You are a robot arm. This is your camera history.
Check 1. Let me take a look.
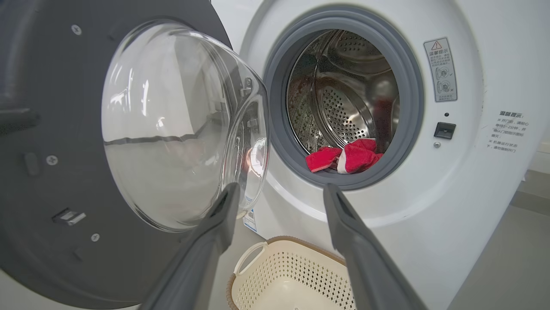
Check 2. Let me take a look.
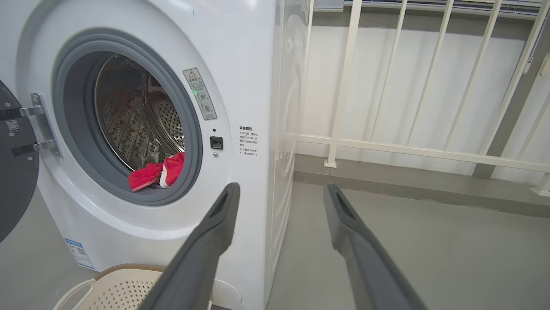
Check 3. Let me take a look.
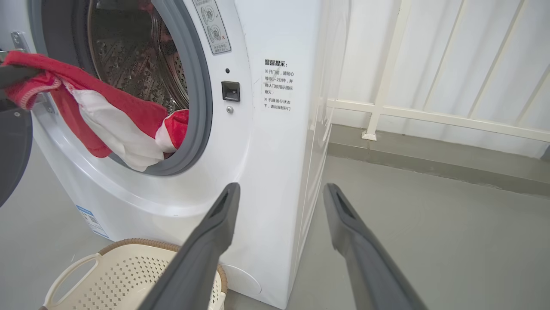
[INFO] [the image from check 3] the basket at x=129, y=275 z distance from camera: 0.481 m
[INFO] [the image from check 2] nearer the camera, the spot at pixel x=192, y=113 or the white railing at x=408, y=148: the spot at pixel x=192, y=113
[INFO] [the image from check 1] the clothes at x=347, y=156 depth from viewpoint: 0.476 m
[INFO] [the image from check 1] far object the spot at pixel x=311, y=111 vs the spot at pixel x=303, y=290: the spot at pixel x=311, y=111
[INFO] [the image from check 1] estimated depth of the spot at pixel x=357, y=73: 0.672 m
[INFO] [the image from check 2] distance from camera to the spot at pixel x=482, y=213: 0.998 m
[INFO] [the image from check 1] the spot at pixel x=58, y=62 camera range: 0.148 m
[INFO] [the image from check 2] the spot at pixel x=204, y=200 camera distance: 0.426 m
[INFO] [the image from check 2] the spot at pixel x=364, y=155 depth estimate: 1.341 m
